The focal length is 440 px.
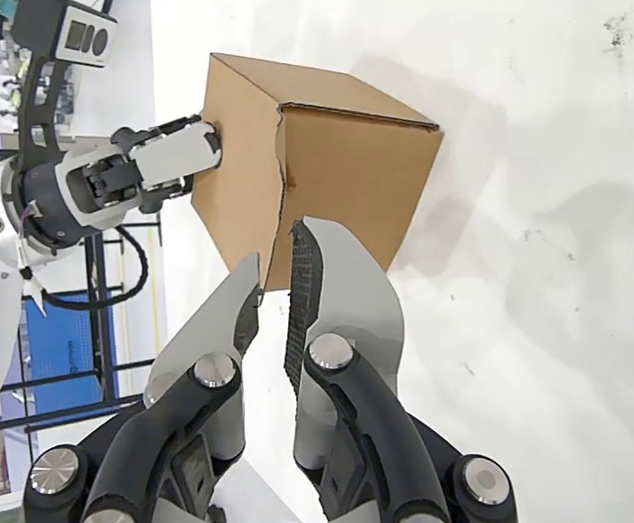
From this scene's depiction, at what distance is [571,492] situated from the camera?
0.15m

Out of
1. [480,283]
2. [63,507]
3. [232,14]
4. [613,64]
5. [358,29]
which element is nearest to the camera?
[63,507]

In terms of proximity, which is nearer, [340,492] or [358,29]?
[340,492]

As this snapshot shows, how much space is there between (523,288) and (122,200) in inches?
8.33

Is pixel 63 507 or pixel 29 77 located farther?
pixel 29 77

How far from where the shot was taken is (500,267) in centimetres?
17.2

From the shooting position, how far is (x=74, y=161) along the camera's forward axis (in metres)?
0.24

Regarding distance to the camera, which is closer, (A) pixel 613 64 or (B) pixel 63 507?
(B) pixel 63 507

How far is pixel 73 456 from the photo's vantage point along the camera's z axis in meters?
0.07

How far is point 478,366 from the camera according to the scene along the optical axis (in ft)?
0.60

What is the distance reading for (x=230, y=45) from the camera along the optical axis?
0.36 metres

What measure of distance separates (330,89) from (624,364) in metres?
0.14

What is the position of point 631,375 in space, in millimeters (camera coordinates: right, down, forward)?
(96, 35, 136)

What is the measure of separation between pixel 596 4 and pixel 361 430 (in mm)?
147

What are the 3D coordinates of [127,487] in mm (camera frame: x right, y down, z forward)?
(-28, 33, 61)

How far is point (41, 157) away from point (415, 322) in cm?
26.0

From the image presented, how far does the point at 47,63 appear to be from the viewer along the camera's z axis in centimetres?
25.1

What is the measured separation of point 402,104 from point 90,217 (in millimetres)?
185

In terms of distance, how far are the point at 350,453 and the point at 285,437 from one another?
0.29 meters

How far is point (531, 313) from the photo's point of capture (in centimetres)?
16.3

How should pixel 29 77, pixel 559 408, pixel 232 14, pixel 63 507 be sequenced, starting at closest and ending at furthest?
1. pixel 63 507
2. pixel 559 408
3. pixel 29 77
4. pixel 232 14

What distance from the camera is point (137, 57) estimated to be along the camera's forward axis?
3.21 metres

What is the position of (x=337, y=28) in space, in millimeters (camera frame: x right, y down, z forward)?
(9, -132, 241)
